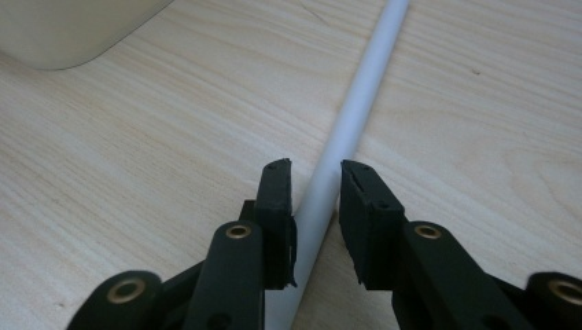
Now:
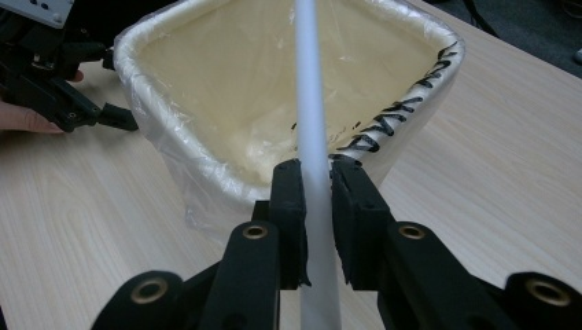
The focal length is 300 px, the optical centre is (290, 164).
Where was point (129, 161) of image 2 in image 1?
out of view
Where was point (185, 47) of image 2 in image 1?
out of view
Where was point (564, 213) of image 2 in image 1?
out of view
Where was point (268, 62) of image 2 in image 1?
out of view
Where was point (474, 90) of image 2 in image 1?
out of view
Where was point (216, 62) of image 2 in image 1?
out of view
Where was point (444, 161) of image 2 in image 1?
out of view
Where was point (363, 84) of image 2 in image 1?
out of view
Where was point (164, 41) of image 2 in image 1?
out of view
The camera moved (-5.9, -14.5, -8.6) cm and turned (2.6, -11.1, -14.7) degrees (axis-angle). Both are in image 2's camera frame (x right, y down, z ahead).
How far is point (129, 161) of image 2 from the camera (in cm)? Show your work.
Same point in image 1: out of view, so can't triangulate
Estimated depth ≈ 30.8 cm
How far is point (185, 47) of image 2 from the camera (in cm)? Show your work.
Same point in image 1: out of view, so can't triangulate
Estimated depth ≈ 21.4 cm
